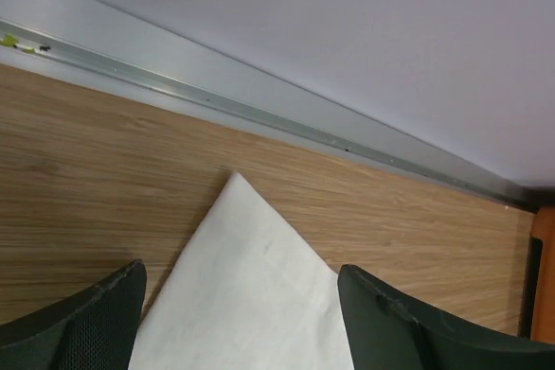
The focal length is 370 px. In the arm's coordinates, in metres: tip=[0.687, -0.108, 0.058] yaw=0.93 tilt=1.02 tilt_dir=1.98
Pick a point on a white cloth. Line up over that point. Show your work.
White cloth: at (242, 364)
Going straight down, the gripper lands at: (201, 259)
Offset right in the image ≈ 0.027 m
Offset up in the image ≈ -0.058 m
Image right, in the arm's axes = (cos(yaw), sin(yaw)) = (cos(0.93), sin(0.93)) = (0.598, 0.802)
Image up, in the arm's axes = (-sin(yaw), cos(yaw)) = (-0.802, 0.598)
Move = offset right * image right + offset up * image up = 0.027 * (0.598, 0.802) + (-0.058) * (-0.802, 0.598) = (0.063, -0.013) m
Goal = tip + move = (0.687, -0.108) + (0.063, -0.013) = (0.750, -0.121) m
Distance to move = sqrt(0.063^2 + (-0.013)^2) = 0.064 m
Already lined up (within 0.02 m)? 0.064 >= 0.02, so no
